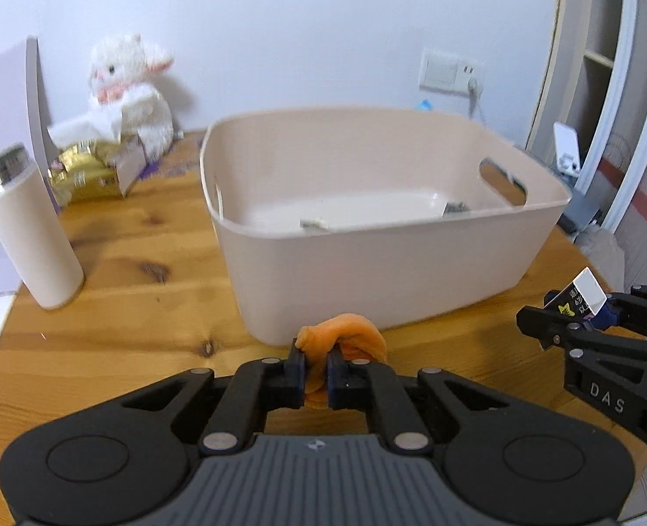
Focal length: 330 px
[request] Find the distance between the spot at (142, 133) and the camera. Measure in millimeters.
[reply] 431mm
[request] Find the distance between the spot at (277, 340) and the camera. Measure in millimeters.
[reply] 223mm
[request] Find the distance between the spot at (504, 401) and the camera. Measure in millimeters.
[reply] 72mm
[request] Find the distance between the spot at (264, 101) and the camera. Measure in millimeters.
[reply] 578mm
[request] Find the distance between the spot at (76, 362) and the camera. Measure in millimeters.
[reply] 207mm
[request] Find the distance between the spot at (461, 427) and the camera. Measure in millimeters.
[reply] 61mm
